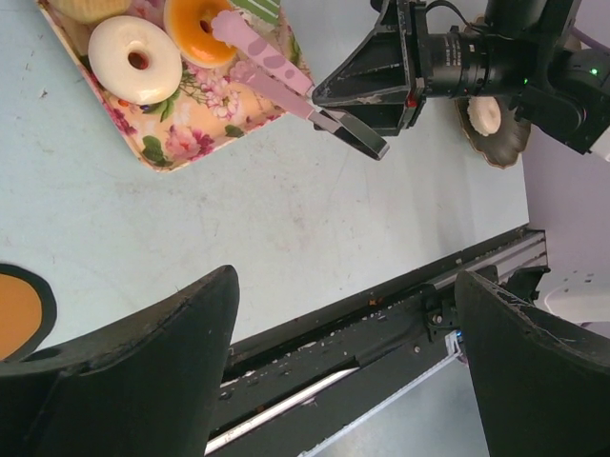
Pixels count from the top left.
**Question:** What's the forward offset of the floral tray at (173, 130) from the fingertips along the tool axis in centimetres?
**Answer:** About 23 centimetres.

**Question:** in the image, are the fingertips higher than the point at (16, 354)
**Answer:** Yes.

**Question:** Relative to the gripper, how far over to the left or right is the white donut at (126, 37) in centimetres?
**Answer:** Left 17 centimetres.

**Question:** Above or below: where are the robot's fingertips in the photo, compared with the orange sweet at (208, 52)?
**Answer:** Below.

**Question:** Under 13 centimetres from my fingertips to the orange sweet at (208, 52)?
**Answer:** No.

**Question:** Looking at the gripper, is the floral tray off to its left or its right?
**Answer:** Left.

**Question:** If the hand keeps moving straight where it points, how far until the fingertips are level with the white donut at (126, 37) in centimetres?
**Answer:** About 24 centimetres.

